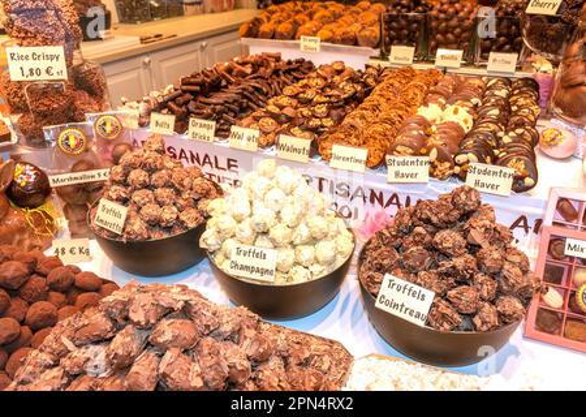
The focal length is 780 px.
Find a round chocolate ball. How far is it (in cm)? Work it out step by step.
Position in the image: (29, 185)
Endpoints: (25, 162), (33, 207)
Apparent span = sqrt((33 - 25)^2 + (207 - 162)^2) = 46 px
Real span: about 7.6 cm
Distance from the camera = focal length * real span / apparent span = 780 * 7.6 / 46 = 128.9 cm
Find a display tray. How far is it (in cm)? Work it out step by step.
Position in the image: (319, 57)
Endpoints: (241, 43), (378, 55)
Apparent span = sqrt((378 - 241)^2 + (55 - 43)^2) = 138 px
Real span: about 34.2 cm
Distance from the camera = focal length * real span / apparent span = 780 * 34.2 / 138 = 193.3 cm
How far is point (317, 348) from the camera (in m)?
0.971
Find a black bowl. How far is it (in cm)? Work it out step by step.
Position in the image: (434, 338)
Endpoints: (369, 318), (495, 352)
Apparent span = sqrt((495 - 369)^2 + (352 - 318)^2) = 131 px
Real span: about 16.8 cm
Distance from the camera = focal length * real span / apparent span = 780 * 16.8 / 131 = 100.0 cm
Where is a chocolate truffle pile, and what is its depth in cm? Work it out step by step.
Position in the image: (177, 348)
Endpoints: (34, 351), (352, 359)
Apparent span = sqrt((352 - 34)^2 + (359 - 351)^2) = 318 px
Real span: about 36.4 cm
Distance from the camera = focal length * real span / apparent span = 780 * 36.4 / 318 = 89.3 cm
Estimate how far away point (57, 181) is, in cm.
128.6
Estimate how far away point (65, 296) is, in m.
1.112
